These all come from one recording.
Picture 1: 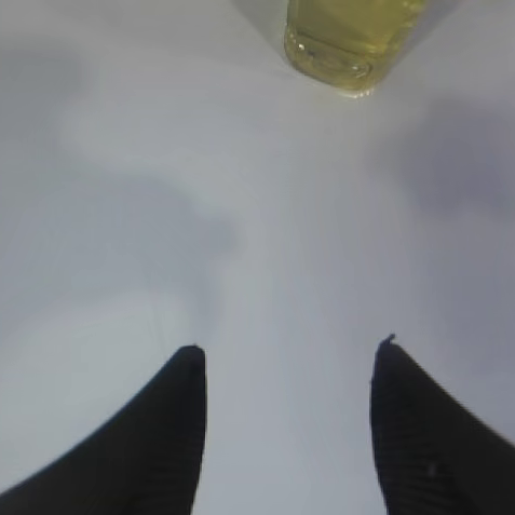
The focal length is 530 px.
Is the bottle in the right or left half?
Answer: Right.
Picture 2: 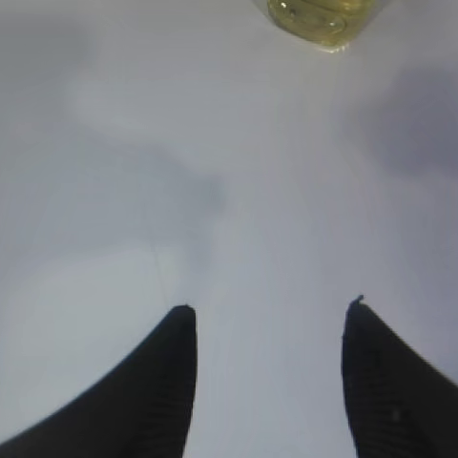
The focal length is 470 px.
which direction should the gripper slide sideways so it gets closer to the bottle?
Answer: Right.
